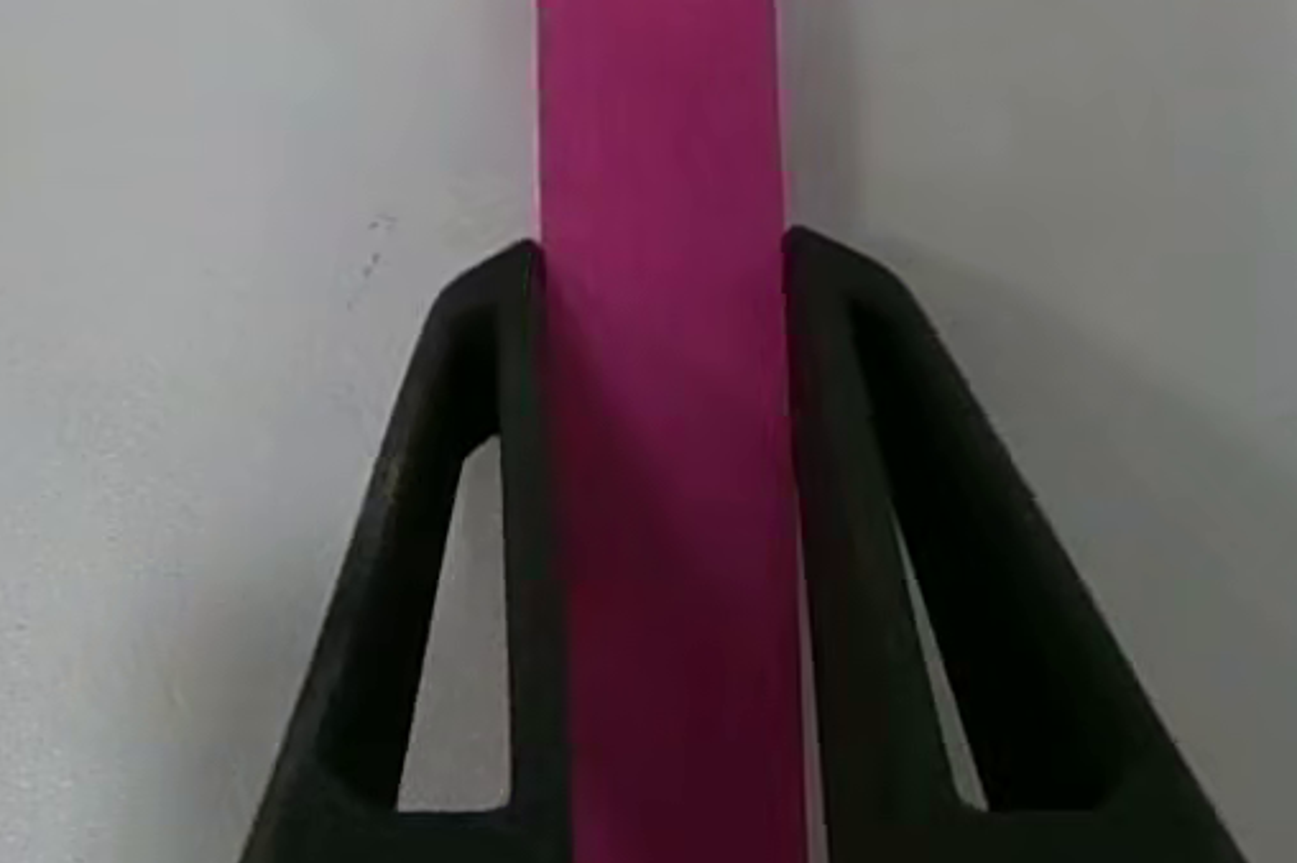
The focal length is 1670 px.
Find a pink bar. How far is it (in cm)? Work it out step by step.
Pixel: (657, 77)
Edges: (541, 274), (781, 265)
Size in the image = √((781 - 541)² + (274 - 265)²) = 240 px
True size ≈ 1.7 cm
Distance = focal length · true size / size in the image = 1670 · 1.7 / 240 = 11.8 cm
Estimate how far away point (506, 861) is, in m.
0.081
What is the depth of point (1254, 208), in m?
0.126
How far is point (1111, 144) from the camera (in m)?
0.127
